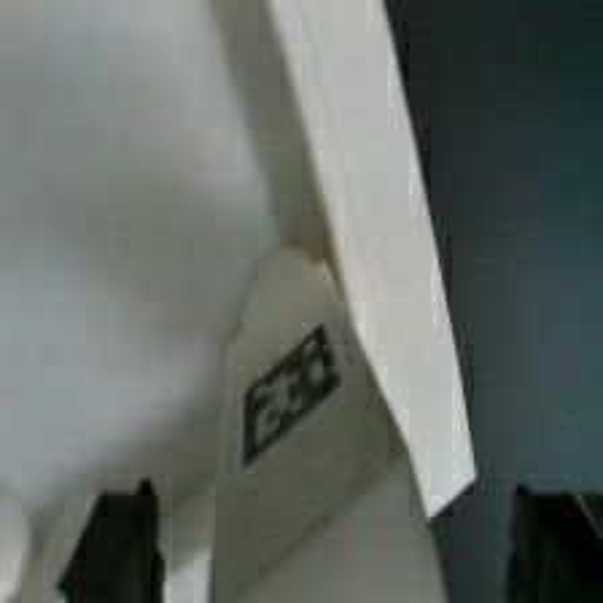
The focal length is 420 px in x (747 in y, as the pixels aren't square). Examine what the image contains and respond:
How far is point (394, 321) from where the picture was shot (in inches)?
5.08

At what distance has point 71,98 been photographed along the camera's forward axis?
131 millimetres

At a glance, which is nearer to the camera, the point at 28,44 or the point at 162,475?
the point at 28,44

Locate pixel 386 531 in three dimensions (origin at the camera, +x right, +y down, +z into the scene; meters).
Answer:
(0.012, 0.019, 0.061)

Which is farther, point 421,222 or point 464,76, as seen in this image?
point 464,76

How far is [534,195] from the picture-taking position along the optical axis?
161 mm

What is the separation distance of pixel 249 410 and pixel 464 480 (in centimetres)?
8.4

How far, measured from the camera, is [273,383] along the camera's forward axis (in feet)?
0.309

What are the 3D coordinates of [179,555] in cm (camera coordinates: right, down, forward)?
(-4.2, 4.8, 14.1)

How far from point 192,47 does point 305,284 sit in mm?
56

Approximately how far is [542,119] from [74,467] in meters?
0.182

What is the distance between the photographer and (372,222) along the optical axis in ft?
0.406

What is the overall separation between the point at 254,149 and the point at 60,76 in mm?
60

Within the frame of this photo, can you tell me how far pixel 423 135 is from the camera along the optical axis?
0.495ft

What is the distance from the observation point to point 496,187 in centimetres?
15.8

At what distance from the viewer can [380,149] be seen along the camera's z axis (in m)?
0.121

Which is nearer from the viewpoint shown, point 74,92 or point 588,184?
point 74,92

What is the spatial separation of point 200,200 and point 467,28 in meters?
0.097

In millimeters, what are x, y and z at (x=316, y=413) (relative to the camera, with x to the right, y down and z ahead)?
(2, 12, 78)

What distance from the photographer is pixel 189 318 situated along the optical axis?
147 mm

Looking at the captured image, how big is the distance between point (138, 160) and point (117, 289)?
0.026m
